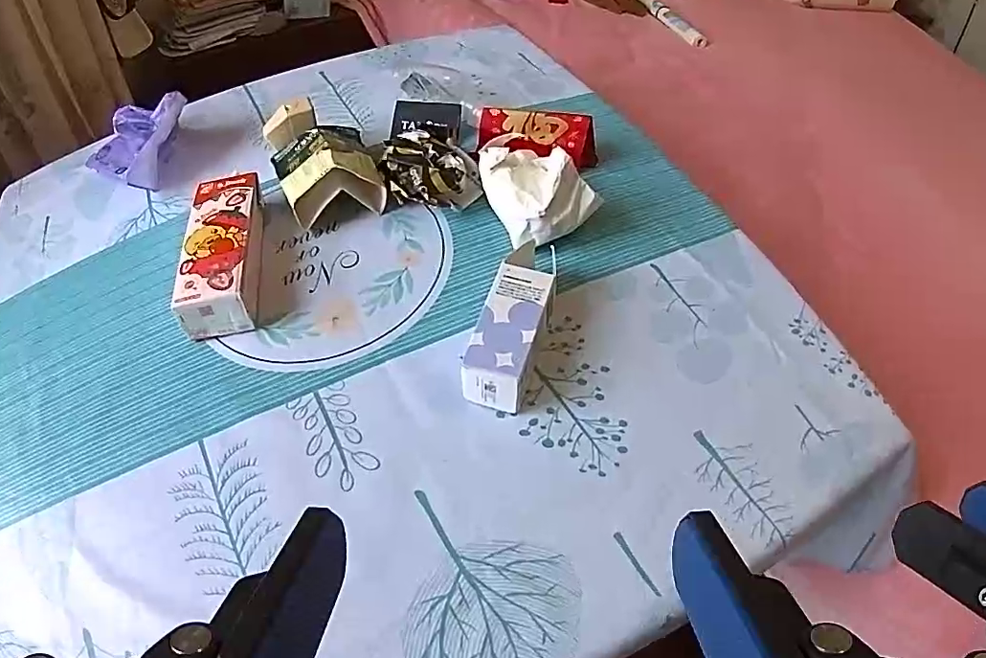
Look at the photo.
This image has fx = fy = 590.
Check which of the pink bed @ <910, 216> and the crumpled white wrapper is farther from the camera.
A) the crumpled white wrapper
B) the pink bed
B
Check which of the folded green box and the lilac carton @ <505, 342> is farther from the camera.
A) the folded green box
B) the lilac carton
A
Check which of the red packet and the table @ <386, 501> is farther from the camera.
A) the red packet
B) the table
A
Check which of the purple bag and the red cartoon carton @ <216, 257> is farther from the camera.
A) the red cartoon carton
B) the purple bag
B
